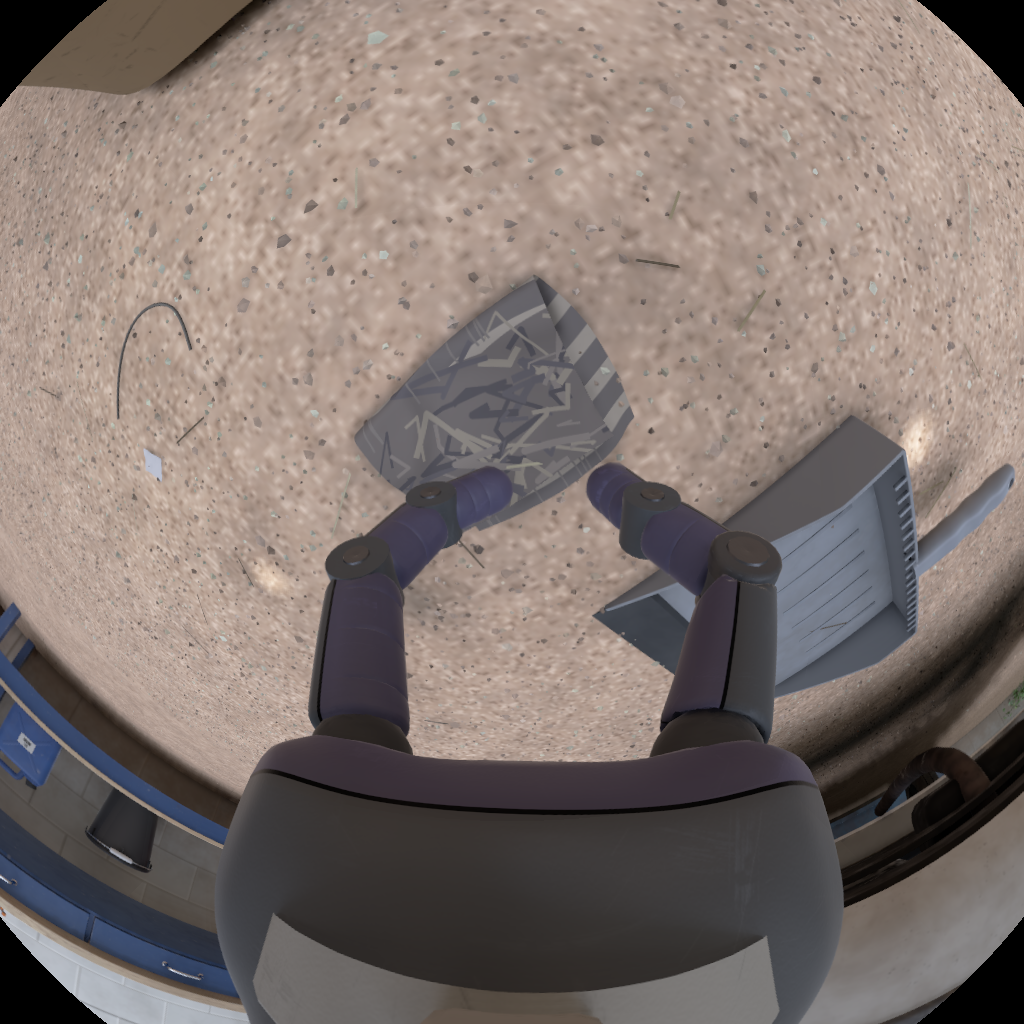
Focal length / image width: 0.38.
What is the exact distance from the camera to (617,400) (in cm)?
17.6

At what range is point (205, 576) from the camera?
0.262 meters

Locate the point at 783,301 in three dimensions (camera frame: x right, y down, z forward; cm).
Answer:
(13.3, -10.3, 14.1)

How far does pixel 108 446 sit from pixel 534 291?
338 millimetres

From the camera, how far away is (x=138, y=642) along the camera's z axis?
0.361 meters

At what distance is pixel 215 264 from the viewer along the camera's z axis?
0.445 ft

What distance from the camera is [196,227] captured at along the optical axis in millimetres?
122

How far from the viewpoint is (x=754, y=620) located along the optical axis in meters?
0.064

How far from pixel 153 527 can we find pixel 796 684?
0.613 meters

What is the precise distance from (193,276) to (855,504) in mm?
431

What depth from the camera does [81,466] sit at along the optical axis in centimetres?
20.4

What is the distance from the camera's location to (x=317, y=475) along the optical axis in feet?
0.673

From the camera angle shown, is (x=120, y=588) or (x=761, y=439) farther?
(x=120, y=588)

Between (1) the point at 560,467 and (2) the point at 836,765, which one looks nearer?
(1) the point at 560,467

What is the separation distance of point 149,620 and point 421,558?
0.481m

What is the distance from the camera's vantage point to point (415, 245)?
13.9 centimetres

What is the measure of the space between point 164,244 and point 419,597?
0.927 ft

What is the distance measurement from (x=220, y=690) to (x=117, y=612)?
186 mm

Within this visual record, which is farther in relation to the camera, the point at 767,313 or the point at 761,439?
the point at 761,439

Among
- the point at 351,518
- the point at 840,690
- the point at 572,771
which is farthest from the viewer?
the point at 840,690

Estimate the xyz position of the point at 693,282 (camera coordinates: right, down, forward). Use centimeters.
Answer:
(8.1, -10.3, 14.3)

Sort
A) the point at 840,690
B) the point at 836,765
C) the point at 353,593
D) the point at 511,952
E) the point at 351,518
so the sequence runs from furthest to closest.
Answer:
the point at 836,765 → the point at 840,690 → the point at 351,518 → the point at 353,593 → the point at 511,952

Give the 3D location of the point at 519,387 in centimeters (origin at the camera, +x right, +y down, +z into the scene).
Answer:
(0.3, -5.7, 17.3)
